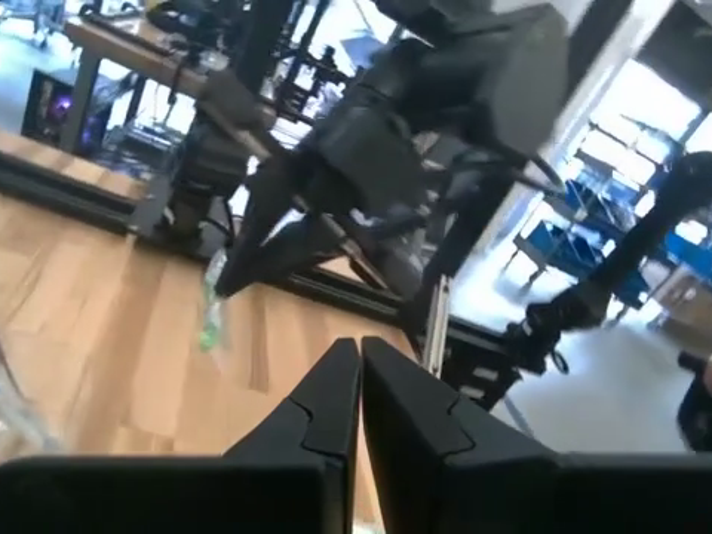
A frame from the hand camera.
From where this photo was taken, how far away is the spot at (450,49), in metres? 0.281
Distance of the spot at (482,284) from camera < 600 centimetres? Yes.
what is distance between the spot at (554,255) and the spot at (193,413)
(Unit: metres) 4.160
